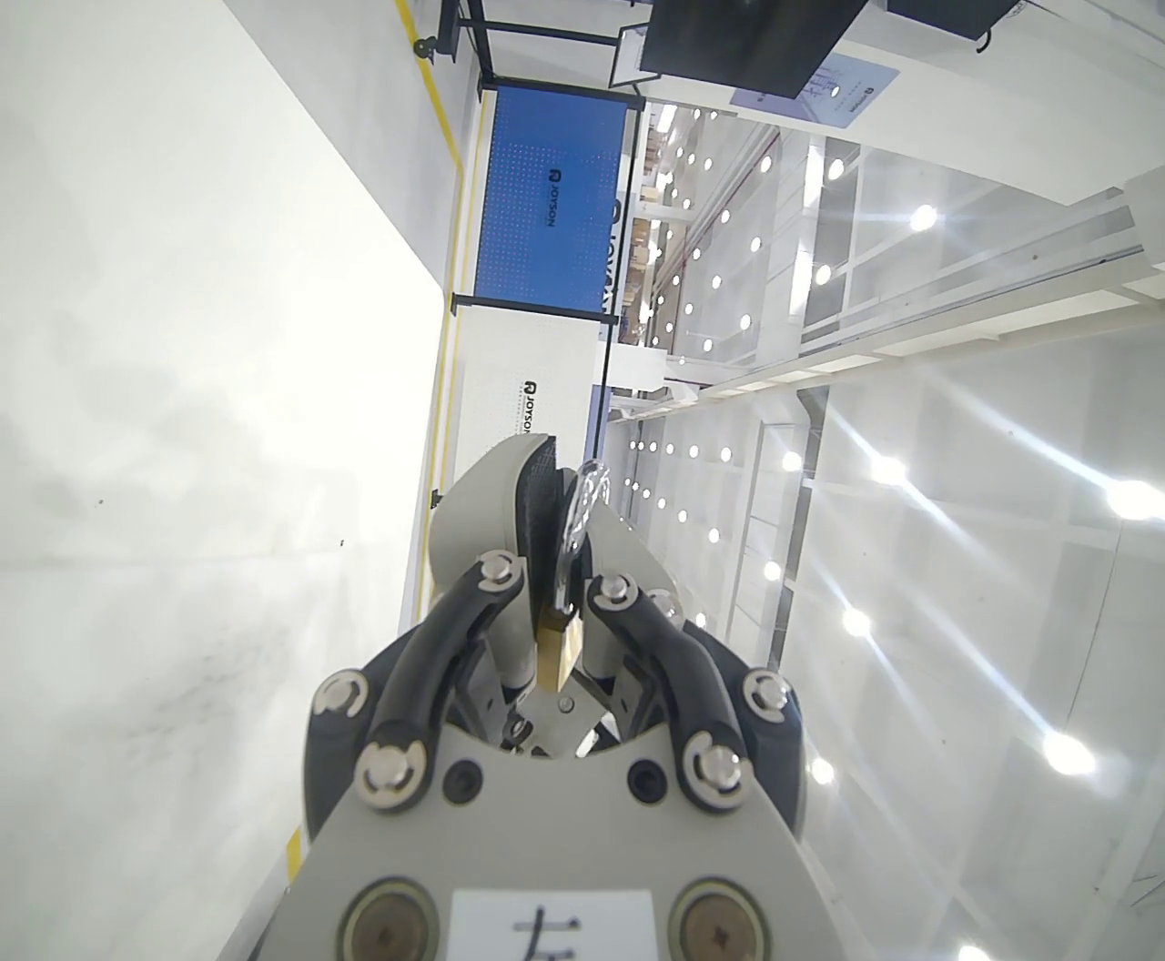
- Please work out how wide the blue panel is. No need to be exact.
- Around 3 ft across.
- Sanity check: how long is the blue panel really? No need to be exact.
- Roughly 5 ft.
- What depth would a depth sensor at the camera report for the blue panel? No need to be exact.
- It's about 10 ft away.
